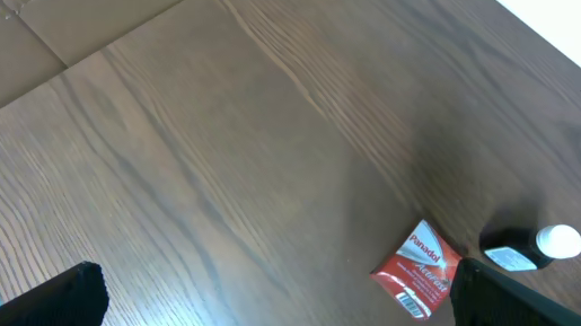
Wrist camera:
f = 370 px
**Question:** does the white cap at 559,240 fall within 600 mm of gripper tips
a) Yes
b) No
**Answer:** a) Yes

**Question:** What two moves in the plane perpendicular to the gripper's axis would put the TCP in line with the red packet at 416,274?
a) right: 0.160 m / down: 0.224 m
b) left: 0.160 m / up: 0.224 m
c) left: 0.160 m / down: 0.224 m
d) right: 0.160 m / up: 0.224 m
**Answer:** a) right: 0.160 m / down: 0.224 m

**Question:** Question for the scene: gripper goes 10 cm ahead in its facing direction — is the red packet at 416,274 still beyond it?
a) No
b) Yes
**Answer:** b) Yes

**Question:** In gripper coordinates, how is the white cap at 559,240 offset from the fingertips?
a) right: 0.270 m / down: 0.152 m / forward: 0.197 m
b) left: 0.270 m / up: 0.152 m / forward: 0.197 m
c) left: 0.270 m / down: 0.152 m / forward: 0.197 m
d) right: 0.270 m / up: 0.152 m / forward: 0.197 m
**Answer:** a) right: 0.270 m / down: 0.152 m / forward: 0.197 m

